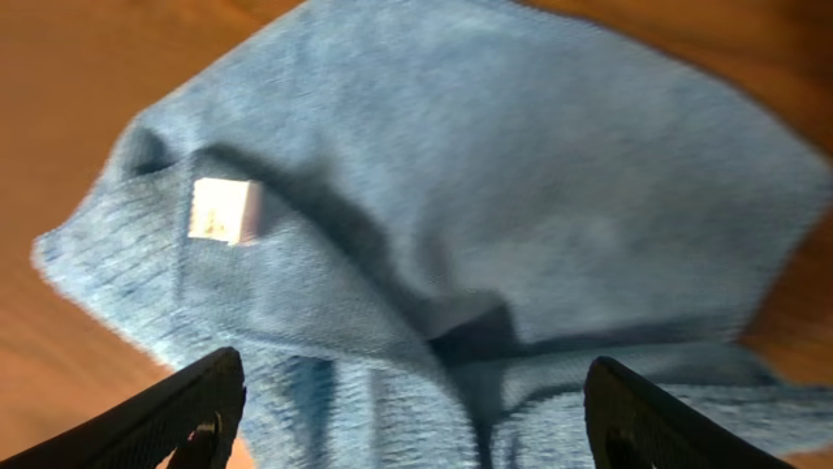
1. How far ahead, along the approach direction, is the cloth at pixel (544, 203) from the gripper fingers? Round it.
The forward offset of the cloth at pixel (544, 203) from the gripper's fingertips along the tool axis is 7 centimeters.
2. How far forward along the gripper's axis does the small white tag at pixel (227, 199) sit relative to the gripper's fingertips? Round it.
Measured along the approach axis, the fingertips are short of the small white tag at pixel (227, 199) by 7 centimeters.
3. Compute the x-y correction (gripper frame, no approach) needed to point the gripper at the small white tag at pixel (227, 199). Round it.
Aligning the claw with the small white tag at pixel (227, 199) in the tool frame takes 7 centimeters left and 2 centimeters up.
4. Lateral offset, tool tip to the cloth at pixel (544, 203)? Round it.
The off-center distance of the cloth at pixel (544, 203) from the gripper centerline is 5 centimeters right.
